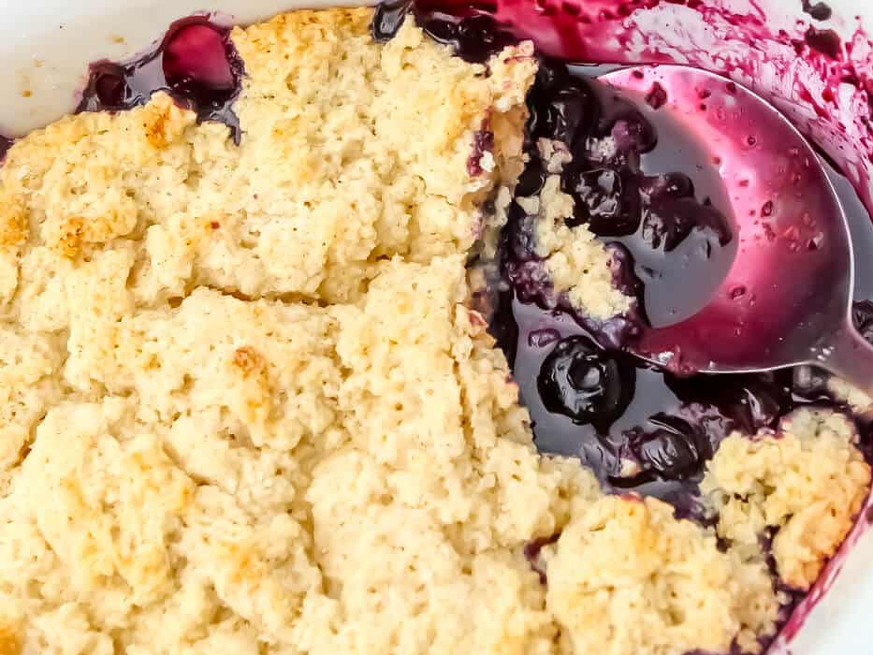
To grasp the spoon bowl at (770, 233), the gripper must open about 2.7 inches.
